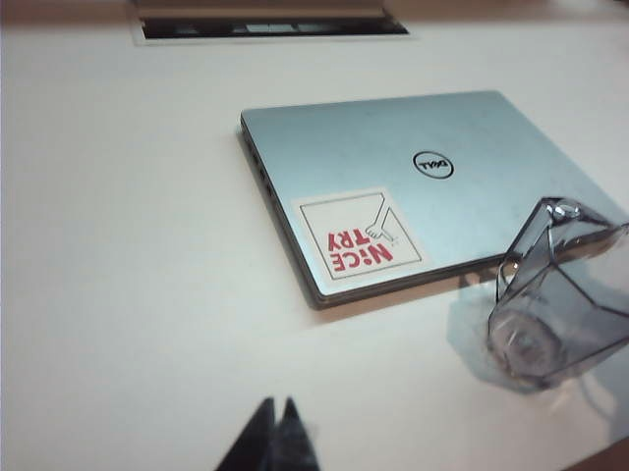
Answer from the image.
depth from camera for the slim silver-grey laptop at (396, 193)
Roughly 39.4 centimeters.
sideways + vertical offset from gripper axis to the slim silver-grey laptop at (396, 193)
Right by 7.2 centimeters, then down by 7.8 centimeters.
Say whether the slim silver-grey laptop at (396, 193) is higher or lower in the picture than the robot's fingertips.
Higher.
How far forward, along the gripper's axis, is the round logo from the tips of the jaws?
Roughly 34.6 centimeters.
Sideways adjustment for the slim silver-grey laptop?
Right by 7.2 centimeters.
